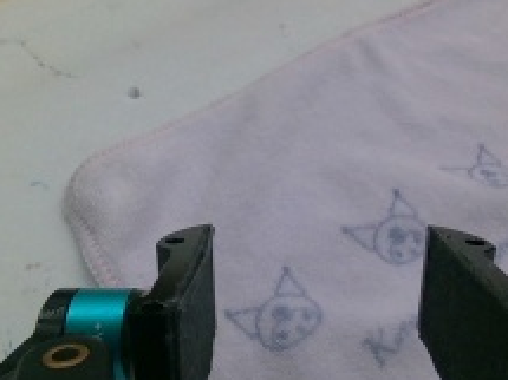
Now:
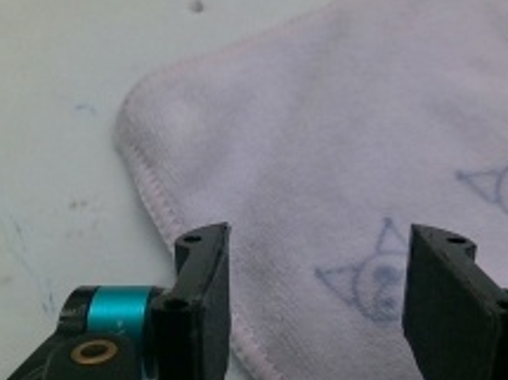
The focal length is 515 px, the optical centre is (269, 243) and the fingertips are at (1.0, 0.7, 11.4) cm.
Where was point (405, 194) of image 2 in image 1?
[300, 247]
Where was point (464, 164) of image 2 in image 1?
[348, 220]
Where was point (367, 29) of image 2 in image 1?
[274, 110]
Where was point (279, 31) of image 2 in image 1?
[202, 114]
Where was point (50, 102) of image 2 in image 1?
[9, 180]
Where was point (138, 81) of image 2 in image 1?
[83, 160]
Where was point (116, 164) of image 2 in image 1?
[65, 231]
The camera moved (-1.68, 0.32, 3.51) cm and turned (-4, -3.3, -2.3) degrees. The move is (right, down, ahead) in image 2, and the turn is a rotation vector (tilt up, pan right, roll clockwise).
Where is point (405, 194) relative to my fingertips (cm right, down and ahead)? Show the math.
Match in image 1: (300, 247)
Lens distortion: small
Corrected for the turn = (300, 247) rotated by (4, 3.3, 2.3) degrees = (331, 213)
Shift in x = 331 − 405 = -74 px
Pixels from centre = 331 − 269 = 62 px
Depth = (focal length × move right − pixels from centre × move ahead) ÷ shift = (515 × (-1.68) − 62 × 3.51) ÷ (-74) = (-865.2 − 217.62) ÷ (-74) = -1082.82 ÷ (-74) = 14.6 cm
Right of the camera = (x − centre x) × depth ÷ focal length = (405 − 269) × 14.6 ÷ 515 = 3.9 cm
Down from the camera = (y − centre y) × depth ÷ focal length = (194 − 243) × 14.6 ÷ 515 = -1.4 cm
Offset = (right, down, depth) − fingertips = (3.9, -1.4, 14.6) − (1.0, 0.7, 11.4) = (2.9, -2.1, 3.2) cm
If I closed now, would that point be between the fingertips? no
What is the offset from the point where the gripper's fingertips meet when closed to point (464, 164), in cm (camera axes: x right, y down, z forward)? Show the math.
Match in image 1: (348, 220)
Lens distortion: small
Corrected for the turn = (348, 220) rotated by (4, 3.3, 2.3) degrees = (381, 187)
Shift in x = 381 − 464 = -83 px
Pixels from centre = 381 − 269 = 112 px
Depth = (focal length × move right − pixels from centre × move ahead) ÷ shift = (515 × (-1.68) − 112 × 3.51) ÷ (-83) = (-865.2 − 393.12) ÷ (-83) = -1258.32 ÷ (-83) = 15.2 cm
Right of the camera = (x − centre x) × depth ÷ focal length = (464 − 269) × 15.2 ÷ 515 = 5.8 cm
Down from the camera = (y − centre y) × depth ÷ focal length = (164 − 243) × 15.2 ÷ 515 = -2.3 cm
Offset = (right, down, depth) − fingertips = (5.8, -2.3, 15.2) − (1.0, 0.7, 11.4) = (4.8, -3.0, 3.8) cm
If I closed now, would that point be between the fingertips? no
